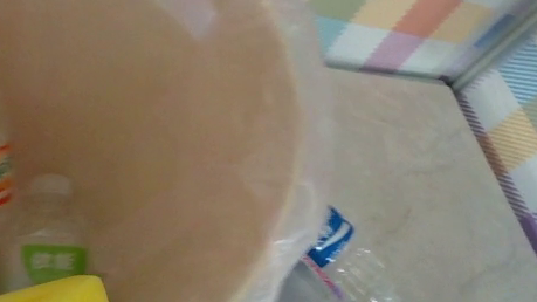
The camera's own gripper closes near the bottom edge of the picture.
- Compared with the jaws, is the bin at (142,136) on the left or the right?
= left
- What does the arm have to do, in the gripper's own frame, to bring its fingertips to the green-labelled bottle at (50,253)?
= Left by 20.2 centimetres, down by 15.2 centimetres and forward by 18.4 centimetres
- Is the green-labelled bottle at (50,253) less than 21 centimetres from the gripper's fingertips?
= No
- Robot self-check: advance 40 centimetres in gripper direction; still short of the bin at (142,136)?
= No
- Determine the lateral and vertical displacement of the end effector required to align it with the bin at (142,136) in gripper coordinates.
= Left by 12.4 centimetres and down by 6.4 centimetres
